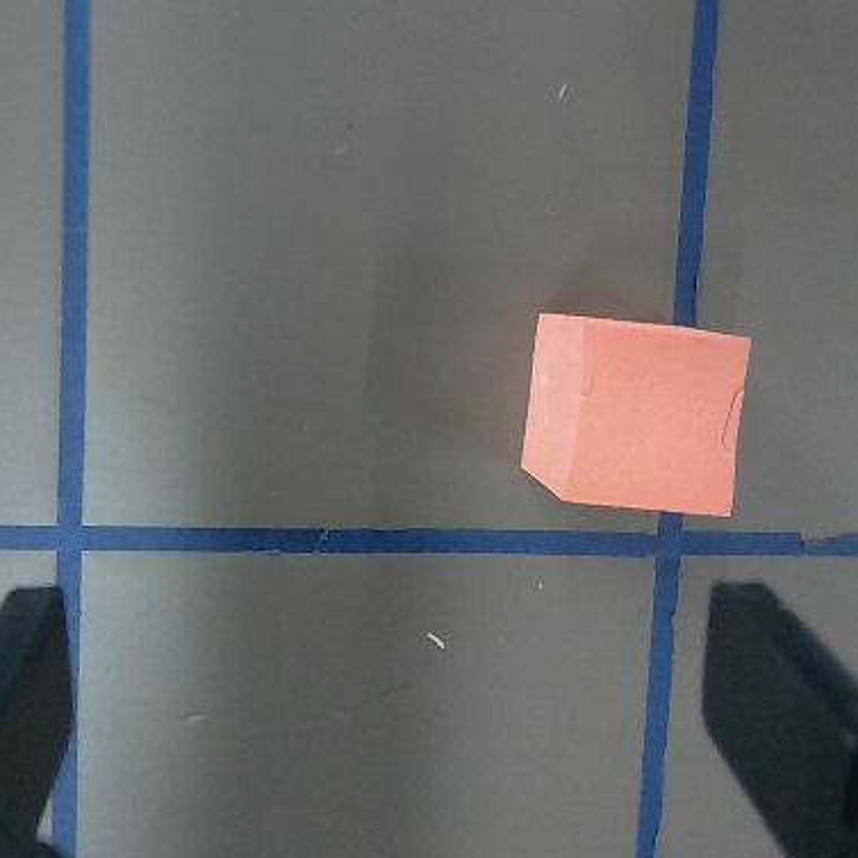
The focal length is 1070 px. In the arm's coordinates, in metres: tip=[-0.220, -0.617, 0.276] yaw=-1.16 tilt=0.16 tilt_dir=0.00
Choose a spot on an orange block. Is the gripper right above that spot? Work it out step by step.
Orange block: pixel (636, 403)
Spot straight below the gripper: (308, 405)
Offset right in the picture ~ 0.118 m
Offset up in the picture ~ 0.004 m
Picture right, in the arm's axes = (cos(yaw), sin(yaw)) = (cos(-1.16), sin(-1.16)) = (0.399, -0.917)
Picture up, in the arm's axes = (-sin(yaw), cos(yaw)) = (0.917, 0.399)
Move = offset right * picture right + offset up * picture up = 0.118 * (0.399, -0.917) + 0.004 * (0.917, 0.399) = (0.051, -0.107) m
New position = tip + move = (-0.220, -0.617) + (0.051, -0.107) = (-0.169, -0.724) m
Distance to move = sqrt(0.051**2 + (-0.107)**2) = 0.119 m
Lined up (within 0.02 m)? 0.119 >= 0.02, so no
